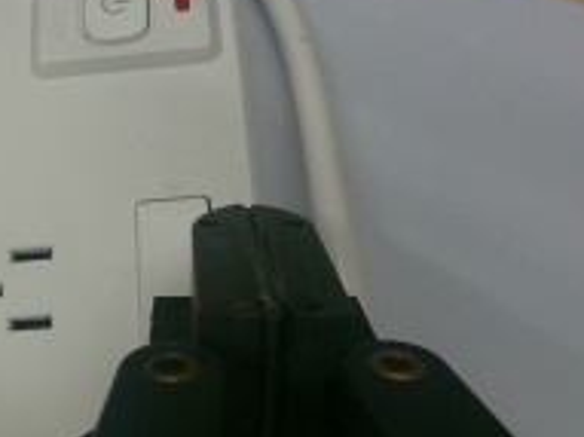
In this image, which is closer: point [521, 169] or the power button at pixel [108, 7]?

the power button at pixel [108, 7]

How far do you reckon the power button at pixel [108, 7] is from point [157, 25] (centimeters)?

1.1 cm

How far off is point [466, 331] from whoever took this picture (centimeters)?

14.2 cm

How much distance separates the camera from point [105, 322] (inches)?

4.4 in

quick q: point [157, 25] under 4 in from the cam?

no

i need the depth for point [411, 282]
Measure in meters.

0.145 m

